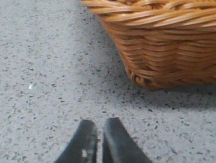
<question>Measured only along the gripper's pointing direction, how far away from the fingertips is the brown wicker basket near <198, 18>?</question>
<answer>4.7 centimeters</answer>
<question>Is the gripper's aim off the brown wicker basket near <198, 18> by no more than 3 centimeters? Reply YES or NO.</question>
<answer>NO</answer>
